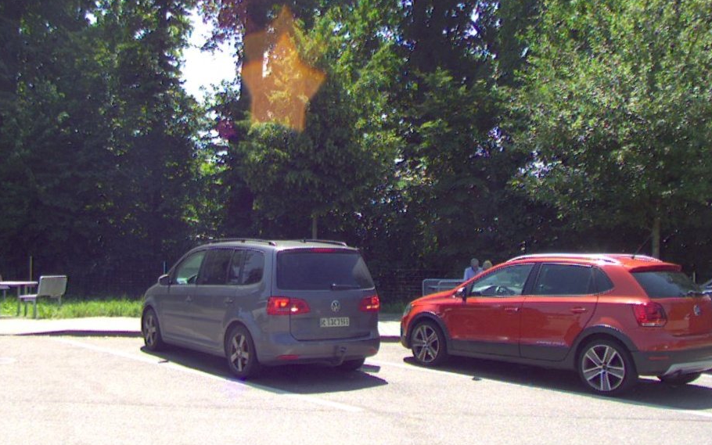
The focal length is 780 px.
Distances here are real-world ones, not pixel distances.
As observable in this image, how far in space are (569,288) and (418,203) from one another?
54.3 ft

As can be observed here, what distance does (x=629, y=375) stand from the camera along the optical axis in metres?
8.68

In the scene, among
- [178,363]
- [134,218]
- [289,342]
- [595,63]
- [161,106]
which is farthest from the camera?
[134,218]

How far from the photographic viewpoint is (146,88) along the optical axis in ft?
84.9

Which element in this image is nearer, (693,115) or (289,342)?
(289,342)

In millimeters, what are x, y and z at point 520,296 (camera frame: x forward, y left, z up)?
(9689, -1909, -850)

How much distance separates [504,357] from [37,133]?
21305 millimetres

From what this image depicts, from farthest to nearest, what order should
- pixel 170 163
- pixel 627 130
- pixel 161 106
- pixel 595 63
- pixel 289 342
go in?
pixel 170 163, pixel 161 106, pixel 595 63, pixel 627 130, pixel 289 342

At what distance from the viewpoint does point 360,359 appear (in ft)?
32.0

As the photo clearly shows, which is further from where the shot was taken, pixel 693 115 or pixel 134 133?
pixel 134 133

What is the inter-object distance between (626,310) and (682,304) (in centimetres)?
55

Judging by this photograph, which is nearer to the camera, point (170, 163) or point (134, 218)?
point (134, 218)

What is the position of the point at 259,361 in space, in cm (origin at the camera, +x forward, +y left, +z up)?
(887, 113, -155)

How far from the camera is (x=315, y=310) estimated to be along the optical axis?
28.9 feet

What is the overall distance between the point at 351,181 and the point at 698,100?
7524mm

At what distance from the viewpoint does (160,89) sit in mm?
26704

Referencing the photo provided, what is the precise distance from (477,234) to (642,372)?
57.0 feet

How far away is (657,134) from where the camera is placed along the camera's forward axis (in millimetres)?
18204

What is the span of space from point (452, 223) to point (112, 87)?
41.3 ft

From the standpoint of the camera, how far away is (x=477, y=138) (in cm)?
2693

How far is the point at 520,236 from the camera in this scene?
24.4 m

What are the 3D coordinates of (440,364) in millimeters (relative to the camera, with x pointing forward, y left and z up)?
(10579, -1086, -1812)

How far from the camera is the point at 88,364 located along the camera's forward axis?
9.47 m
